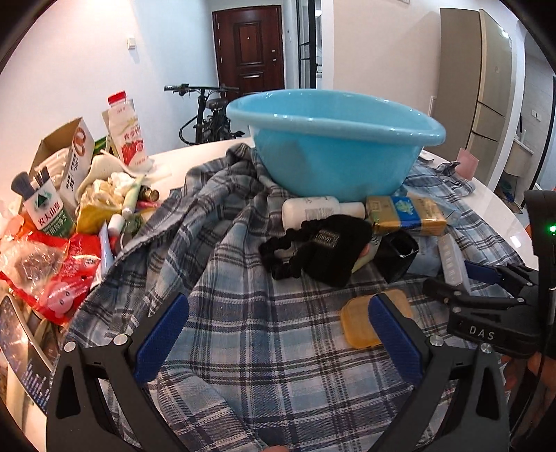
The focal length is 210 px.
the spot at (188, 101) to the spot at (325, 283) depth separation = 60.7 in
proximity winner the spot at (405, 276) vs the spot at (410, 386) = the spot at (410, 386)
the spot at (291, 102) camera range = 13.6 in
spatial distance the spot at (125, 119) to the spot at (410, 386) = 21.5 in
depth order the spot at (213, 237) vs the spot at (125, 119) - farther = the spot at (125, 119)
